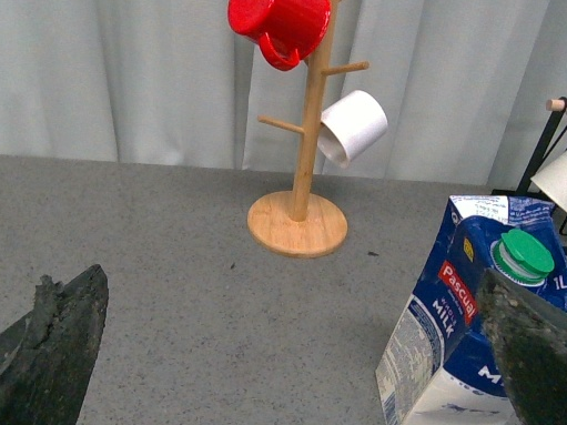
As pictured, are the gripper fingers to the left or the right of the small smooth white cup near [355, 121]?
=> left
The small smooth white cup stays where it is. Does the red mug need to move up or down in the image to get there?
=> down
